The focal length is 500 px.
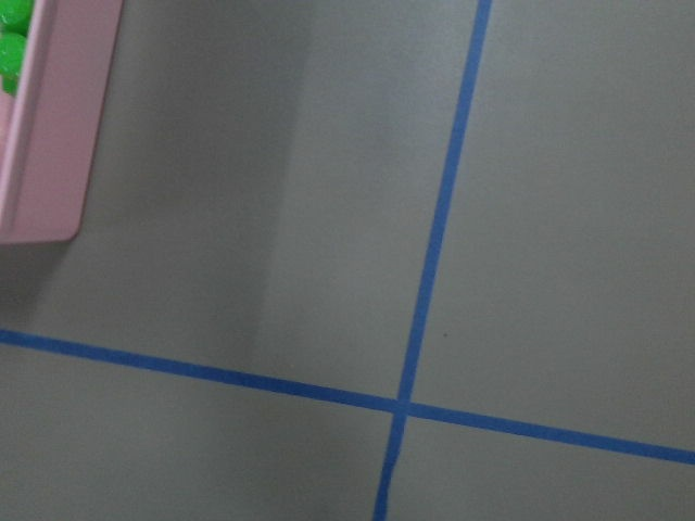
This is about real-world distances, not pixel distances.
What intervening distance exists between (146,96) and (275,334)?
0.632 feet

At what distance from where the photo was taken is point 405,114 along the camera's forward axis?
0.364 m

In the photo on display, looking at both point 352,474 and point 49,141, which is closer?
point 49,141

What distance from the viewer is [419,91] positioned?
0.364m

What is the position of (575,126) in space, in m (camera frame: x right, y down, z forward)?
(0.166, -0.098, 0.369)

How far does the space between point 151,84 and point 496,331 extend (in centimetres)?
30.4

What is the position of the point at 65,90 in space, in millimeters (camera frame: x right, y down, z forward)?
(-167, -99, 296)

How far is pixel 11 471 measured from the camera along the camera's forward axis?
1.139 feet

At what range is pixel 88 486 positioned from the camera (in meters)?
0.350

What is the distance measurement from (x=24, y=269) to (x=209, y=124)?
6.45 inches

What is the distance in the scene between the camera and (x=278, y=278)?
358 mm

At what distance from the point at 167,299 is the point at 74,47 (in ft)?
0.551

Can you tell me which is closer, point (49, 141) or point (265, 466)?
point (49, 141)

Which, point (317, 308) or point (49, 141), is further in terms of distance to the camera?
point (317, 308)

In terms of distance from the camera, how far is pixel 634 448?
1.210 feet

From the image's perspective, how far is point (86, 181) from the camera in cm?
34.5

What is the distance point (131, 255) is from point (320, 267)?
133mm

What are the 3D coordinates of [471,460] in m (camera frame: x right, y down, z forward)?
(0.089, 0.146, 0.363)

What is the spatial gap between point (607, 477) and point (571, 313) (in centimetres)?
12.4

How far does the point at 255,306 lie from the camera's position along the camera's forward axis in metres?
0.357

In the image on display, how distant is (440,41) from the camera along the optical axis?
0.365 m
